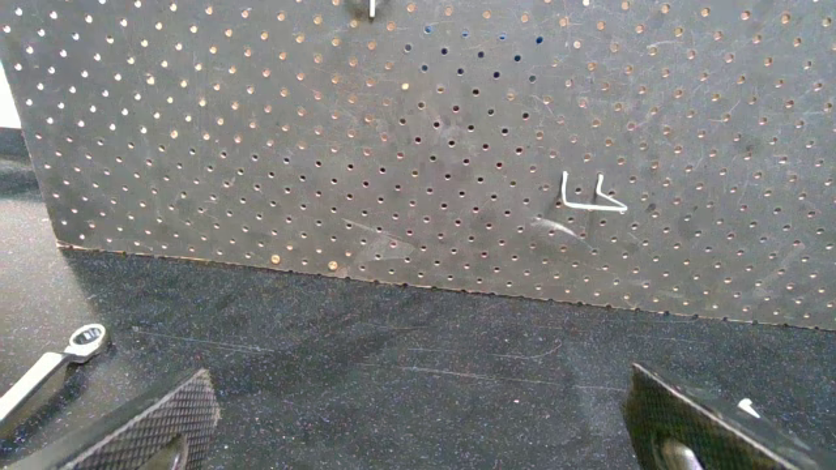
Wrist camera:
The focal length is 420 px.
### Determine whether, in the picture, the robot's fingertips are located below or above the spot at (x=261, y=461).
above

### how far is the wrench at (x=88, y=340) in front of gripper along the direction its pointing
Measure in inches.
5.9 inches

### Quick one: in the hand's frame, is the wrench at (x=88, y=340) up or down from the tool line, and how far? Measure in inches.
5.0 inches down

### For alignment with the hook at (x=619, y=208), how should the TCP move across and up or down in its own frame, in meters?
0.150 meters to the right, 0.054 meters down

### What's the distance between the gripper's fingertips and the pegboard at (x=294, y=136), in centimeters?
27.6 centimeters

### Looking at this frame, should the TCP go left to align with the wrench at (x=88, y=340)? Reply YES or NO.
YES

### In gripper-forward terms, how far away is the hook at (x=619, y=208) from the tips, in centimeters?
24.6 centimeters

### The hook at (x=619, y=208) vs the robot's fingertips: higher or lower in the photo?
higher

